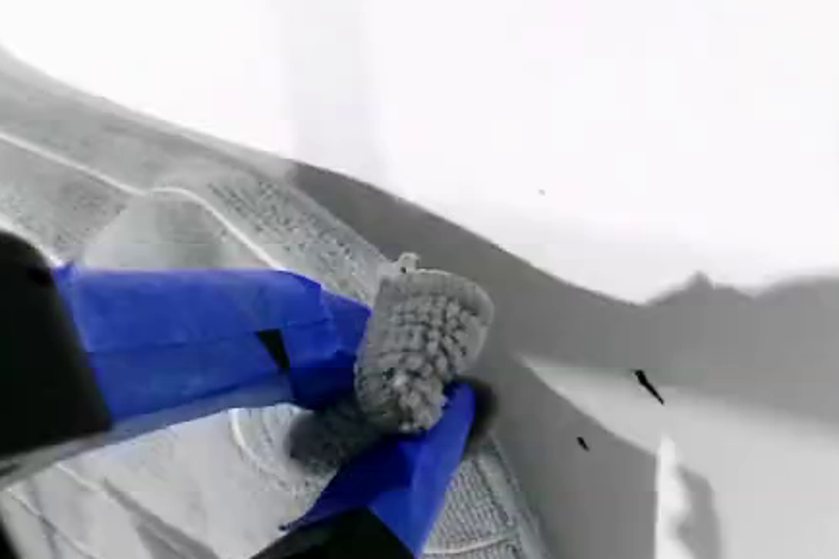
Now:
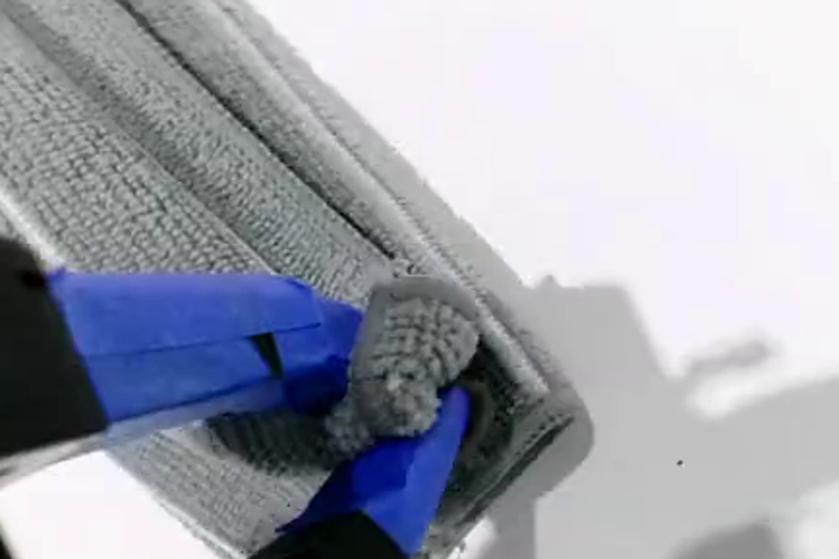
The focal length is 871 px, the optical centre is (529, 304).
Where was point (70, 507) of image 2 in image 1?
out of view
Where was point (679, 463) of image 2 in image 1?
out of view
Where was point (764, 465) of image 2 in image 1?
out of view
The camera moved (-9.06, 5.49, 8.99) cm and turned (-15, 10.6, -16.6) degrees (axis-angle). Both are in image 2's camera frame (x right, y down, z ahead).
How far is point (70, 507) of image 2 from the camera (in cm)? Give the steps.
In image 1: out of view, so can't triangulate
Depth ≈ 23.3 cm
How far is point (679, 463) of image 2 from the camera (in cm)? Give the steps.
In image 1: out of view, so can't triangulate
Depth ≈ 15.8 cm
